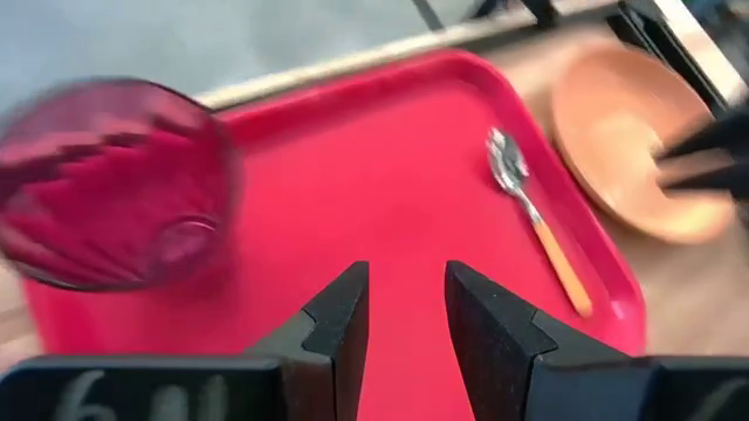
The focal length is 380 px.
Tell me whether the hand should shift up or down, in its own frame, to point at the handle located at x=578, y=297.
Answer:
Move the gripper down.
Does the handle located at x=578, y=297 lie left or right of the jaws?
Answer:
Pretty sure it's right.
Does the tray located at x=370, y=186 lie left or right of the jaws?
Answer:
Pretty sure it's left.
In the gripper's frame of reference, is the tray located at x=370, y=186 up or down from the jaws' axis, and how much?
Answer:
Go 4.0 cm down.
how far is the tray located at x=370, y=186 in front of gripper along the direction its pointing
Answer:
Estimated 24.0 cm.
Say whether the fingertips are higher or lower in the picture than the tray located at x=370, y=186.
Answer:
In the picture, the fingertips appear lower than the tray located at x=370, y=186.
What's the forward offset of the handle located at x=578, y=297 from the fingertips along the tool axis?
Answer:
21.4 cm more.
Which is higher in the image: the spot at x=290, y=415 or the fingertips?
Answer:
In the image, the fingertips appear higher than the spot at x=290, y=415.
